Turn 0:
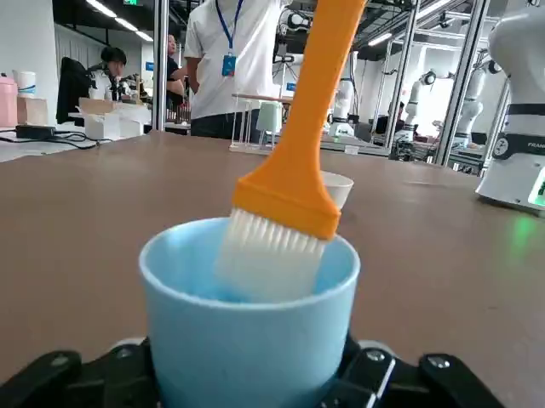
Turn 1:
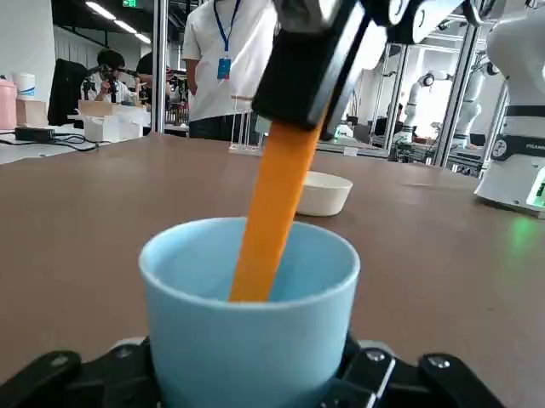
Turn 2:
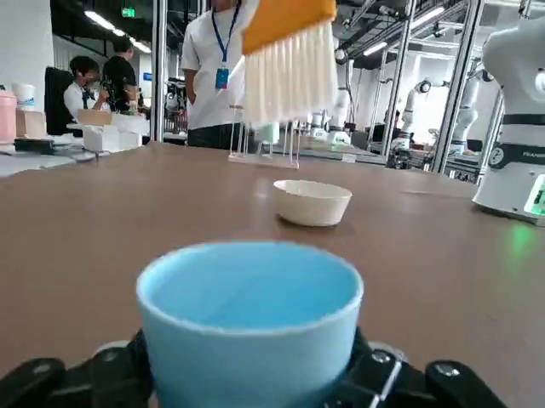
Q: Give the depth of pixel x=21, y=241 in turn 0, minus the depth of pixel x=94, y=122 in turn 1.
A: -725 mm
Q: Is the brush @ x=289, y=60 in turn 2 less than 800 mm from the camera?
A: yep
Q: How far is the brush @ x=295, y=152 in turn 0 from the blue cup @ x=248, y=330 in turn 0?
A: ~59 mm
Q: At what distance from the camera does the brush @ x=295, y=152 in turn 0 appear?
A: ~109 mm
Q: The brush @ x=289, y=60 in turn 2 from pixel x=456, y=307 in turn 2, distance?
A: ~287 mm
